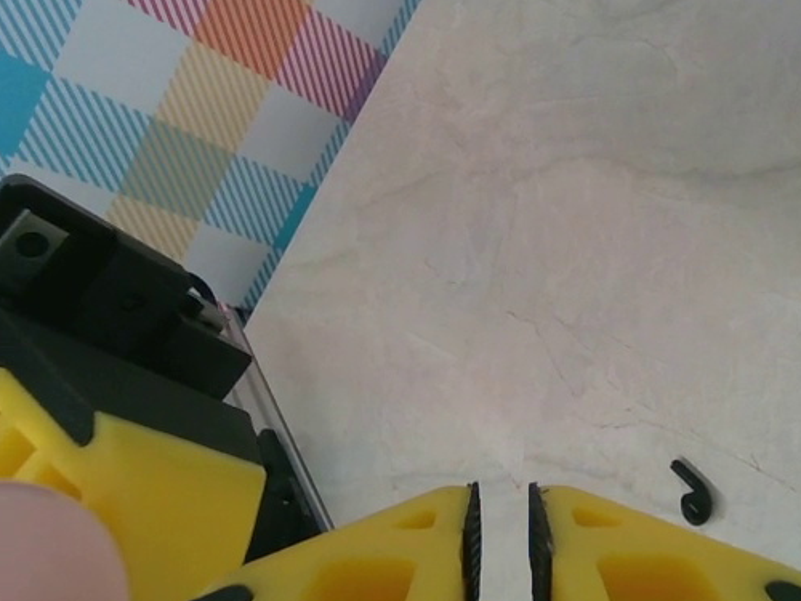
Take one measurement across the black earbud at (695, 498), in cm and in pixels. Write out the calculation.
Real size ≈ 3.1 cm
Endpoints: (686, 461), (703, 525)
Size in the image = √((703 − 686)² + (525 − 461)²) = 66 px
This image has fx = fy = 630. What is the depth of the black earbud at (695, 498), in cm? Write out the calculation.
Depth = focal length × real size / size in the image = 630 × 3.1 / 66 = 29.6 cm
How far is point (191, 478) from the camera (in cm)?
10.2
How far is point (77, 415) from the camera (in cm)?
9.9
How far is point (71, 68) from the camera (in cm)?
56.6
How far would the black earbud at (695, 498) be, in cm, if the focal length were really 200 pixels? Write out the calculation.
Depth = focal length × real size / size in the image = 200 × 3.1 / 66 = 9.4 cm
